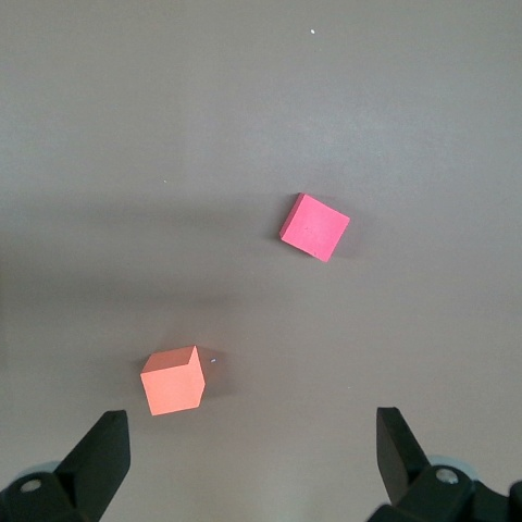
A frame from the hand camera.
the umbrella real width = No umbrella in this image
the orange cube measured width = 83 mm
